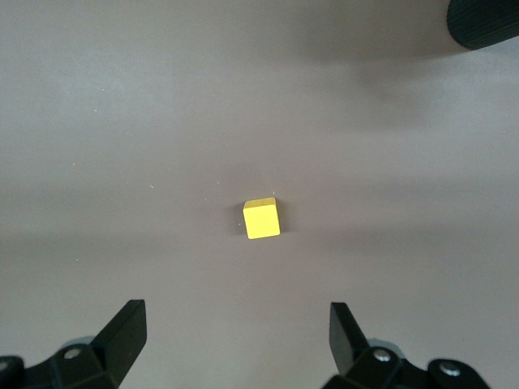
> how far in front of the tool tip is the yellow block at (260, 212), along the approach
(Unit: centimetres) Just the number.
30.6
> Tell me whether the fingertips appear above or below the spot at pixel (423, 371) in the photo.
above
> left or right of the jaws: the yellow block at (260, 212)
right
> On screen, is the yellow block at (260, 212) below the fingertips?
no
